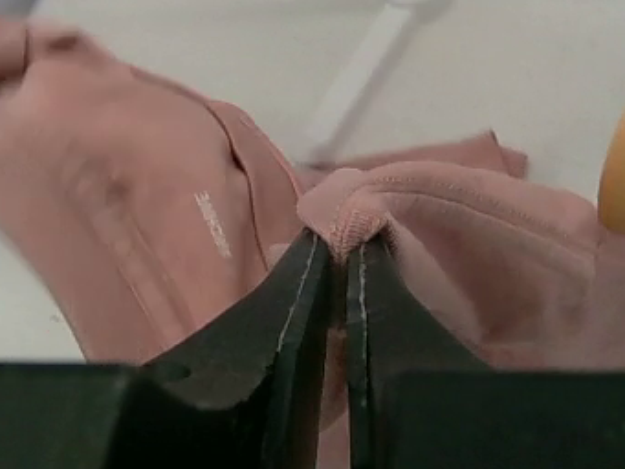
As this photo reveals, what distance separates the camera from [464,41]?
1.859 ft

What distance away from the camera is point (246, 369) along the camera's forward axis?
0.266 ft

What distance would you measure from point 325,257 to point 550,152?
0.400 meters

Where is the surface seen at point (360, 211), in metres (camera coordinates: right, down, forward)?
(0.009, -0.004, 0.135)

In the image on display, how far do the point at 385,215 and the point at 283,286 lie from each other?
3.4 cm

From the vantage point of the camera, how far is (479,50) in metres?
0.557

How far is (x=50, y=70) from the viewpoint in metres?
0.206

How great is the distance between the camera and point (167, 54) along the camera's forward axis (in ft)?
2.358

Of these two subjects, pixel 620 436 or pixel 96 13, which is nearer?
pixel 620 436

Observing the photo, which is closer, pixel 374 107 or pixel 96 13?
pixel 374 107

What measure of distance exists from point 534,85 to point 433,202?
1.339 ft

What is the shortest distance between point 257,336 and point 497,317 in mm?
97

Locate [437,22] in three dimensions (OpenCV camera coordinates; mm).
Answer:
(105, -178, 587)

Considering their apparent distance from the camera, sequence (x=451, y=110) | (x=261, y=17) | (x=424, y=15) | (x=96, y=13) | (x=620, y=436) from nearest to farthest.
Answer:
(x=620, y=436) < (x=451, y=110) < (x=424, y=15) < (x=261, y=17) < (x=96, y=13)

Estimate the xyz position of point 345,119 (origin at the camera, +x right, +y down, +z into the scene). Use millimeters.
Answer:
(27, -91, 565)

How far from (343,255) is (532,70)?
1.452 feet

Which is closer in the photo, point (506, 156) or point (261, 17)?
point (506, 156)

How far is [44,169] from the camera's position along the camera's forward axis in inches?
8.00

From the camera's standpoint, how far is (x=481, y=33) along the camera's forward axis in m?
0.562

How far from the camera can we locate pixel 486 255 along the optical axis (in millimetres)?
161

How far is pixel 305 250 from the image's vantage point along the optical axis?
132mm

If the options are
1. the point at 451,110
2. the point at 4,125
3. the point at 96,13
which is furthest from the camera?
the point at 96,13
